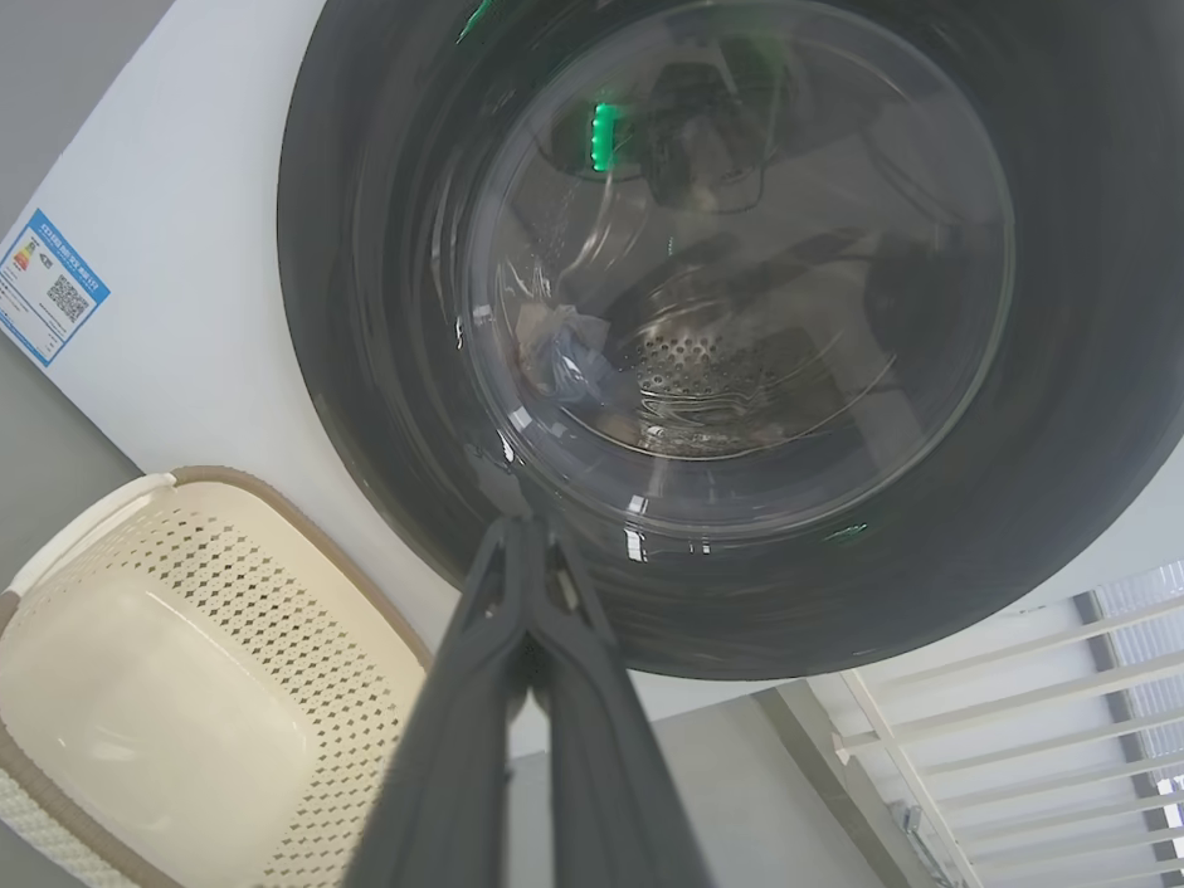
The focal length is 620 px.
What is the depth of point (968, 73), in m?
0.283
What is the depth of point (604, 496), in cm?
44.5
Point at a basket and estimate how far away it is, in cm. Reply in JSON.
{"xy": [184, 688], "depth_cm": 48.6}
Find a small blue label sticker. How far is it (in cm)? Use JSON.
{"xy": [44, 292], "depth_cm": 45.9}
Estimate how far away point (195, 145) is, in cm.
38.3
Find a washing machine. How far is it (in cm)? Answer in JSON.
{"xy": [804, 276], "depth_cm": 36.5}
